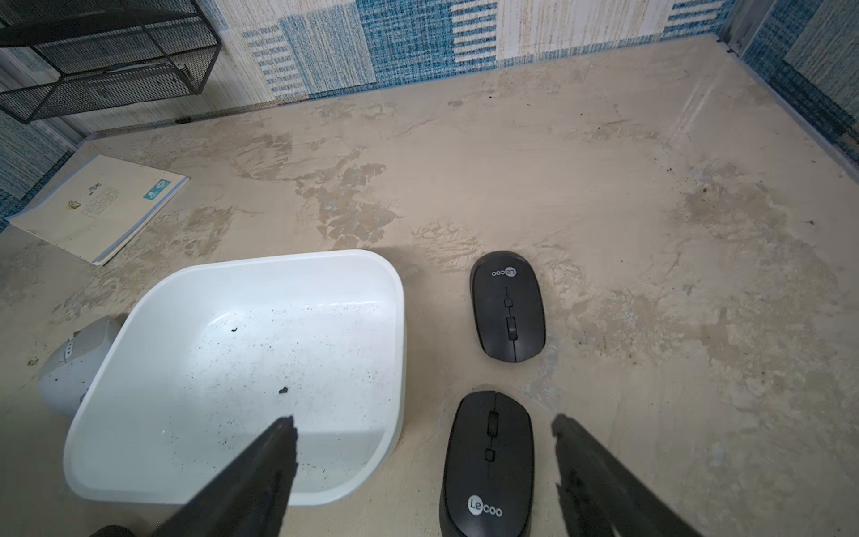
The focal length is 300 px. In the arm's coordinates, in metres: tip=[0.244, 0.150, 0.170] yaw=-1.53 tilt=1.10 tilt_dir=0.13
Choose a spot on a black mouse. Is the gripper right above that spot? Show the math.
Black mouse: pixel (488, 464)
Going straight down, the gripper lands at: (459, 471)
Gap right in the picture ~ 0.019 m
Gap up in the picture ~ 0.003 m
Picture right, in the arm's axes = (cos(yaw), sin(yaw)) = (cos(-1.53), sin(-1.53)) = (0.041, -0.999)
Picture up, in the arm's axes = (-sin(yaw), cos(yaw)) = (0.999, 0.041)
Move = gap right * picture right + gap up * picture up = 0.019 * (0.041, -0.999) + 0.003 * (0.999, 0.041) = (0.004, -0.019) m
New position = tip + move = (0.244, 0.150) + (0.004, -0.019) = (0.248, 0.131) m
Length of the move = sqrt(0.004**2 + (-0.019)**2) = 0.019 m
Lined up (within 0.02 m)? 0.019 < 0.02, so yes
